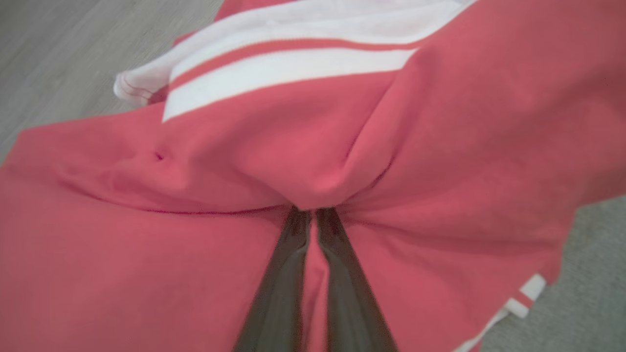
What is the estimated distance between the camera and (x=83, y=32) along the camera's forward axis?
60.1 centimetres

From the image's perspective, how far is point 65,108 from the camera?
21.64 inches

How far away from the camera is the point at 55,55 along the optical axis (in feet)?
1.98

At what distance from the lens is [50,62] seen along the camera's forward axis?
0.60m
